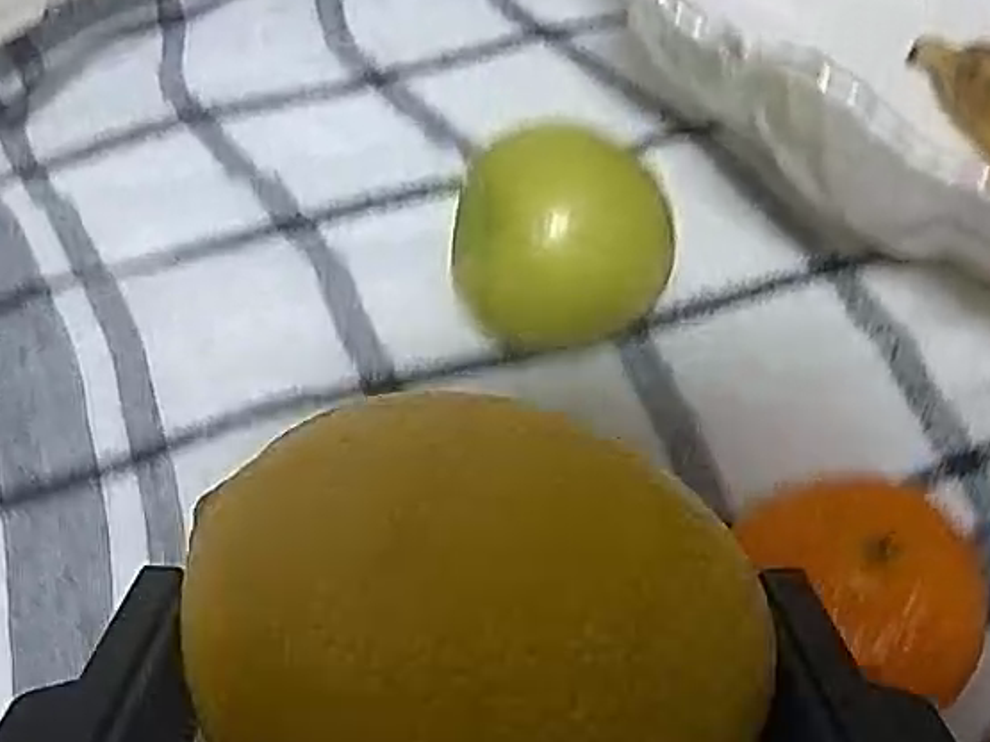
In this shot, the vertical image direction of the large yellow citrus fruit near (477,653) with respect to the green apple near (566,218) is down.
the depth move for the large yellow citrus fruit near (477,653) to reach the green apple near (566,218), relative to the camera, is farther
